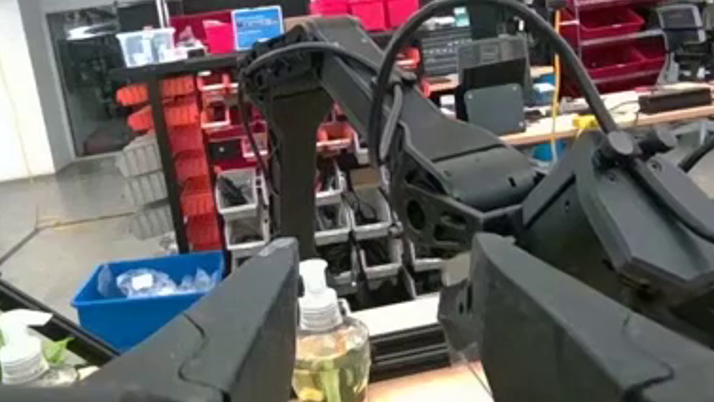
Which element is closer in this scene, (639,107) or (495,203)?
(495,203)

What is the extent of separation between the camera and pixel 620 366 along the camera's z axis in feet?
0.211

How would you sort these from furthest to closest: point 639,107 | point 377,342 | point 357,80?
point 639,107
point 377,342
point 357,80

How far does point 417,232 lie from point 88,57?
5.608 meters

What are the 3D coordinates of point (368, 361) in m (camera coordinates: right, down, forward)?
(0.007, 0.111, 0.435)

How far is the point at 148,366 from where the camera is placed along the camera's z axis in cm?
6.1

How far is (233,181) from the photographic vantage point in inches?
94.66

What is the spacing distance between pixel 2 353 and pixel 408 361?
1.492ft

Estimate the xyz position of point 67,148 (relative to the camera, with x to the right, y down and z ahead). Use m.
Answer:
(-2.655, -0.476, 5.384)

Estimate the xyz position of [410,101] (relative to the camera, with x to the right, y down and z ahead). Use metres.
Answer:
(0.035, -0.067, 0.405)

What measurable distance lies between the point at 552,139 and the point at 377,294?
35.53 inches

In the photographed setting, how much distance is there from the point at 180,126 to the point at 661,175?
2514mm

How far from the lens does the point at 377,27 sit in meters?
2.255

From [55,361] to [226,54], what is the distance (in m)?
1.800

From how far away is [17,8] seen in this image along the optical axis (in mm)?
4951

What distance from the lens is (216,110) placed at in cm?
242.2

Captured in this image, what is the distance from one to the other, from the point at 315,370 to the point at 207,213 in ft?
7.690

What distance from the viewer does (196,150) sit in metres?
2.618

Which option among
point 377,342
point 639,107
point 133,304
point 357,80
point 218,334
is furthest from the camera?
point 639,107

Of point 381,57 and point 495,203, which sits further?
point 381,57

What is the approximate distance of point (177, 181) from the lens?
2641 mm

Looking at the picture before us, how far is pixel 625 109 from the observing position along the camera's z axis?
2.475 metres

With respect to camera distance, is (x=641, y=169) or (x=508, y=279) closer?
(x=508, y=279)
